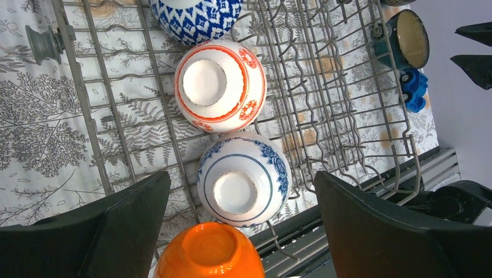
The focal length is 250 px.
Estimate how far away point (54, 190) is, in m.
0.251
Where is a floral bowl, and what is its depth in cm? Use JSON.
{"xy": [242, 179], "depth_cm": 25.6}
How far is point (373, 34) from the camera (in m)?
0.427
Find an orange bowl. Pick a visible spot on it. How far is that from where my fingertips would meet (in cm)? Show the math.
Where the fingertips would meet: pixel (243, 173), depth ~ 14.9 cm
Orange bowl: pixel (206, 252), depth ~ 23.0 cm
Ahead = object depth - fingertip depth = 23.0 - 14.9 = 8.1 cm
Right of the fingertips ~ -3.6 cm
Down from the fingertips ~ 8.4 cm
Straight-line distance = sqrt(ahead**2 + right**2 + down**2) = sqrt(8.1**2 + (-3.6)**2 + 8.4**2) = 12.2 cm
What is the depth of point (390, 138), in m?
0.544
